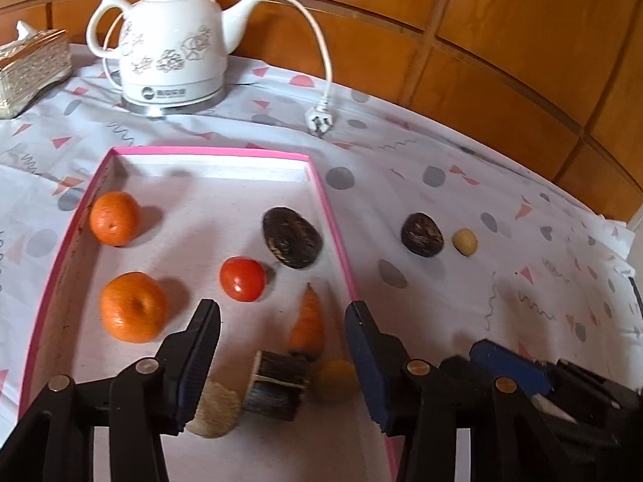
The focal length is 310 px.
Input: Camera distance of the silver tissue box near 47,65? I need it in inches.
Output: approx. 13.8 inches
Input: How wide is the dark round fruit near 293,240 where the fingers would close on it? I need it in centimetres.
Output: approx. 4.7 centimetres
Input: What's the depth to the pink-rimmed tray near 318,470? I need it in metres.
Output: approx. 0.129 metres
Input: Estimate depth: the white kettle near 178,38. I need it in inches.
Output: approx. 11.5 inches
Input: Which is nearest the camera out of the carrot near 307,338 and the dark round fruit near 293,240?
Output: the carrot
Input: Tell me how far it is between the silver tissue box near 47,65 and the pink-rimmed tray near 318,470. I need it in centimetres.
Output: approx. 60.9 centimetres
